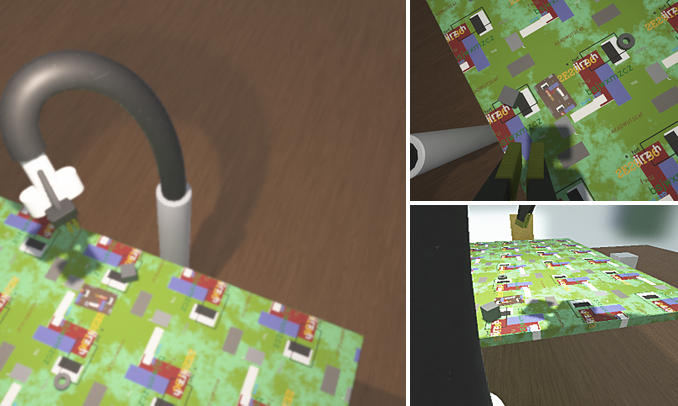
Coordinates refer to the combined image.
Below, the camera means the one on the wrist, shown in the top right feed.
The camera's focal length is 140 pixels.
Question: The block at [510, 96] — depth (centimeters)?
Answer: around 26.6 centimeters

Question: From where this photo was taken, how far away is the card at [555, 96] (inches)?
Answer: around 11.5 inches

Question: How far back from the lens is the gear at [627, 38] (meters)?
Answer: around 0.292 meters

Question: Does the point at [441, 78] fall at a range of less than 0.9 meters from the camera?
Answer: no

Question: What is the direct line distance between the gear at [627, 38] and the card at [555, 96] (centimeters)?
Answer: around 19.5 centimeters

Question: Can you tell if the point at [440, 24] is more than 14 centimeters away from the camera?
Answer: yes

